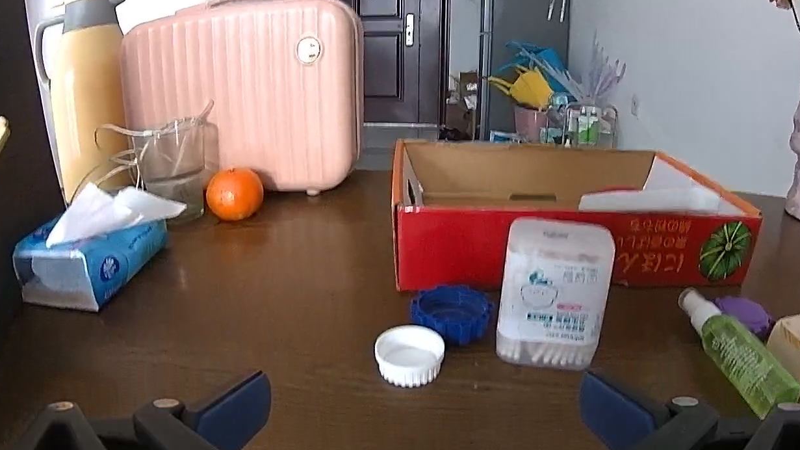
Q: Which direction, as seen by the camera, would carry the tissue pack away from the white cap at (409, 353) rather than toward it: right or left?
A: left
Q: Where, left or right, would the cardboard box at (690, 247) be in a left-right mirrored copy of the picture?
A: left
Q: Reading the scene left to right like a line of text, which comes first, the blue cap at (448, 303) or the tissue pack?
A: the tissue pack
